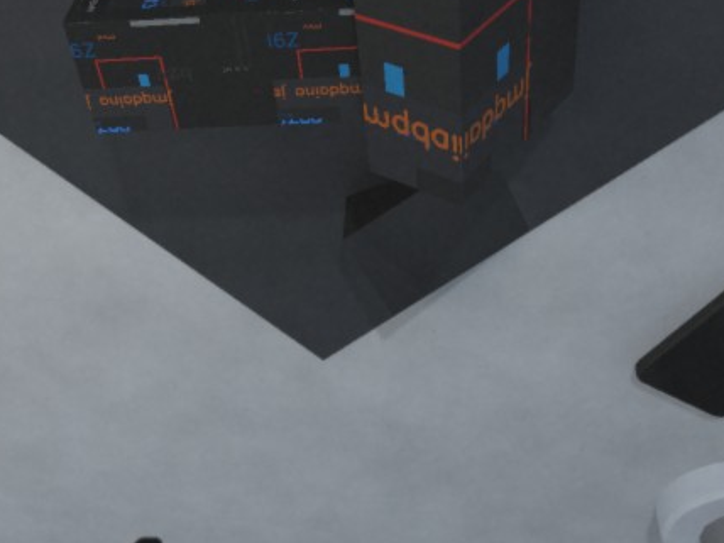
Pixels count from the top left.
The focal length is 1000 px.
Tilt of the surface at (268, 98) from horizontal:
0 deg
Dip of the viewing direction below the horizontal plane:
46 deg
